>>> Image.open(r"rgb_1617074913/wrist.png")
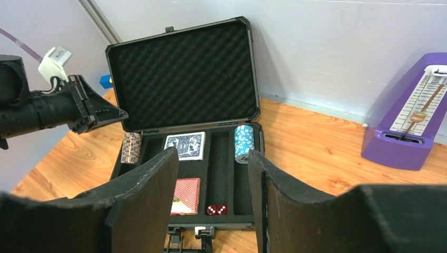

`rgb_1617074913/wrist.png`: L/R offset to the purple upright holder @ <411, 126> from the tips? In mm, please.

305 millimeters right

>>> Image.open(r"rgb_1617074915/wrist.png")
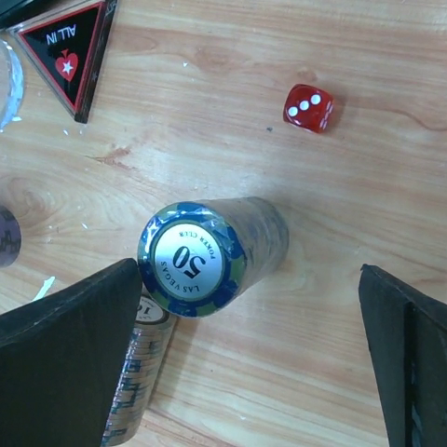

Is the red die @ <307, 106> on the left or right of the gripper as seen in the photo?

Right

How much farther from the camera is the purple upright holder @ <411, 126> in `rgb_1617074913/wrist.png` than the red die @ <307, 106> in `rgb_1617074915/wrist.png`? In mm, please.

184 millimeters

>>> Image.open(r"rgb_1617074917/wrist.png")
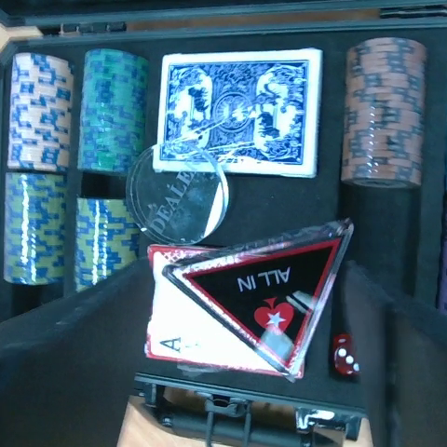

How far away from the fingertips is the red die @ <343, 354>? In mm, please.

Approximately 99 millimeters

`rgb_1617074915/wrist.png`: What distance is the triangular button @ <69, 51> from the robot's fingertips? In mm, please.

Approximately 160 millimeters

